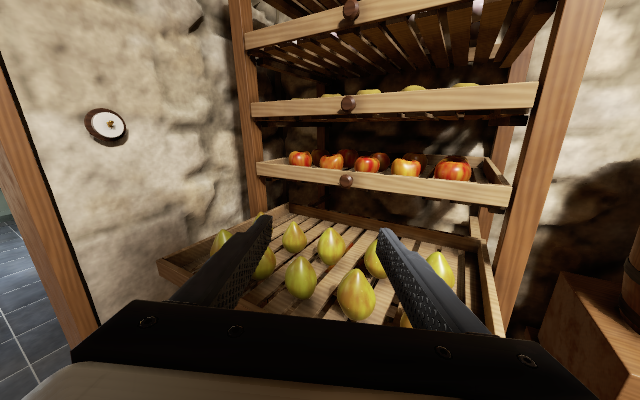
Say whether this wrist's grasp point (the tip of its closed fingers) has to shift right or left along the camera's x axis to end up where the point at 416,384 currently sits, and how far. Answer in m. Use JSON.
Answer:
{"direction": "right", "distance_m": 0.019}

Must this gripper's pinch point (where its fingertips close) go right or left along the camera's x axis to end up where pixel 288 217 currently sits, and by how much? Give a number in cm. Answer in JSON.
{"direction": "left", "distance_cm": 11.2}

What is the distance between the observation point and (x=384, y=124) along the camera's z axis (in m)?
0.907

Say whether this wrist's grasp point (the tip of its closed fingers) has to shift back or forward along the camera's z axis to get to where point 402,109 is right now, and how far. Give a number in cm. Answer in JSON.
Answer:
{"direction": "forward", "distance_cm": 23.6}

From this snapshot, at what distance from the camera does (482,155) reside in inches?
30.52

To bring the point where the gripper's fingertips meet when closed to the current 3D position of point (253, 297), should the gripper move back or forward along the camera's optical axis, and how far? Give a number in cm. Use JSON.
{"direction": "forward", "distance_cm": 21.7}

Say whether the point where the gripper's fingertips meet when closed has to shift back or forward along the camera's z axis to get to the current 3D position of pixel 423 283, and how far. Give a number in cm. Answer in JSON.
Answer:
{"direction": "back", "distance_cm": 8.5}

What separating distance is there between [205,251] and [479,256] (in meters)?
0.635

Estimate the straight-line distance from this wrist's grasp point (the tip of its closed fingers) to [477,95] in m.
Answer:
0.367

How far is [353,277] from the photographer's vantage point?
0.347 m

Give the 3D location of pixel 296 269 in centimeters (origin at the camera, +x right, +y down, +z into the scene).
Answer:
(-3.9, 11.6, 38.7)

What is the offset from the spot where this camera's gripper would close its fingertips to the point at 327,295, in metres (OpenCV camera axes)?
(0.009, 0.145, 0.220)

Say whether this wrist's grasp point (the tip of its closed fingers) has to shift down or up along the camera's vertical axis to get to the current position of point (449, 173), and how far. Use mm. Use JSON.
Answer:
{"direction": "up", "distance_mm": 86}

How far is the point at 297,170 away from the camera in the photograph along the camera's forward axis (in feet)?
1.984

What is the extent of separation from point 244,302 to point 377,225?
0.431 m

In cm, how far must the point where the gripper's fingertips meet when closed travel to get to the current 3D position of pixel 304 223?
54.1

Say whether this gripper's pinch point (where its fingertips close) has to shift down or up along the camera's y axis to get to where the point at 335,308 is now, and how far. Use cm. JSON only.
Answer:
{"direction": "down", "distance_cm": 15.5}

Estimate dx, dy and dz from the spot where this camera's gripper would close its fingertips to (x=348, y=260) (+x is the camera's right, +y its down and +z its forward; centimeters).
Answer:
(6.2, 10.9, 33.1)

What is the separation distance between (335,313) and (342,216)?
369 mm

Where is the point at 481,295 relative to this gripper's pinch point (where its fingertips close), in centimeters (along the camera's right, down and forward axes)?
(29.0, 14.4, 21.7)
